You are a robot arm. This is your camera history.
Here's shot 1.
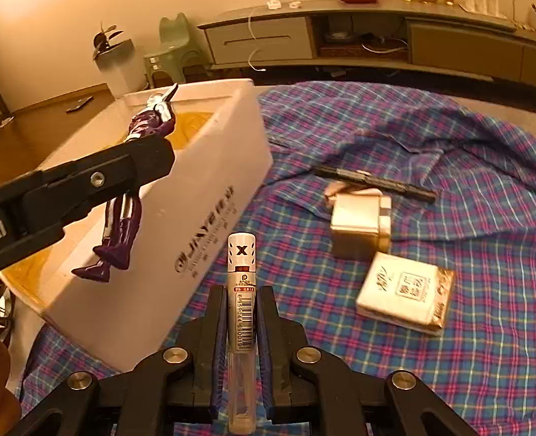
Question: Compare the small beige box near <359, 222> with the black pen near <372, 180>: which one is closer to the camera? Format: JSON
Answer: {"value": "small beige box"}

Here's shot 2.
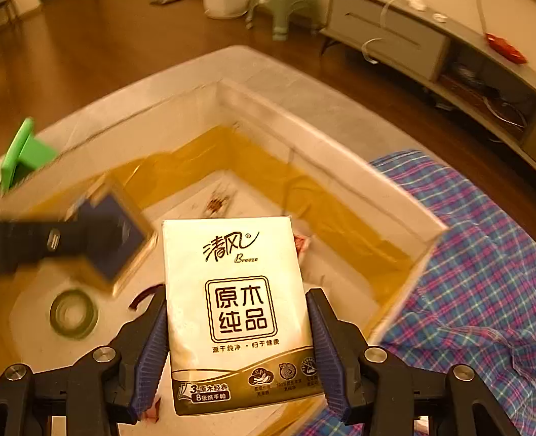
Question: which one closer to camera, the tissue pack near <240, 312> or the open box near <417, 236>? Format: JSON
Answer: {"value": "tissue pack"}

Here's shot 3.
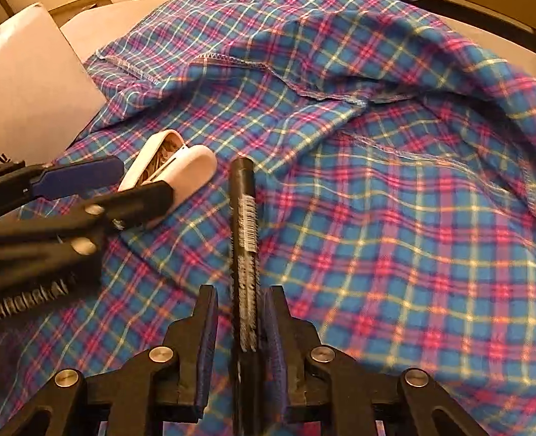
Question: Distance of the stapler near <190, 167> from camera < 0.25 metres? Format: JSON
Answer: {"value": true}

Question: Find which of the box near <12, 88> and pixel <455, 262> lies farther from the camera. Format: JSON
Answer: {"value": "box near <12, 88>"}

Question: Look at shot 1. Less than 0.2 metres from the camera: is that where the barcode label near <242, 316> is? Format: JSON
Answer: {"value": true}

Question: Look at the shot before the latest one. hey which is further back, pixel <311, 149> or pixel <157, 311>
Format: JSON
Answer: {"value": "pixel <311, 149>"}

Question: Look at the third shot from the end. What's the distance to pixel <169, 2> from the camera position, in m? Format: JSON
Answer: {"value_m": 1.726}

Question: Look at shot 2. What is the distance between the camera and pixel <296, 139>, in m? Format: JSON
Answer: {"value_m": 0.228}

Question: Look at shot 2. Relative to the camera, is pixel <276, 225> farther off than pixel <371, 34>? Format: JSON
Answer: {"value": false}

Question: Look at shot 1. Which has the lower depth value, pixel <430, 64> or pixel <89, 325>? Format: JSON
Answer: {"value": "pixel <89, 325>"}

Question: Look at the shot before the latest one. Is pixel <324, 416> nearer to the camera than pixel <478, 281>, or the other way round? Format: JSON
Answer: {"value": "pixel <324, 416>"}

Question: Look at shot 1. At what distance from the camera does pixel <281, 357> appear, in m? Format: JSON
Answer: {"value_m": 0.081}

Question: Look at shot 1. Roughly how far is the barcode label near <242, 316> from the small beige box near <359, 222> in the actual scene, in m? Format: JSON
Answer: {"value_m": 0.171}

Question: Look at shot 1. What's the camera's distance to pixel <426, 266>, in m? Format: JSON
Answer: {"value_m": 0.230}

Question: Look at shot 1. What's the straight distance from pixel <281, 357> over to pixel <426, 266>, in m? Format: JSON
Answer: {"value_m": 0.194}

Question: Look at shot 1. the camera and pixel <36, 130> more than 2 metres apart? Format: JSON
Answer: {"value": true}

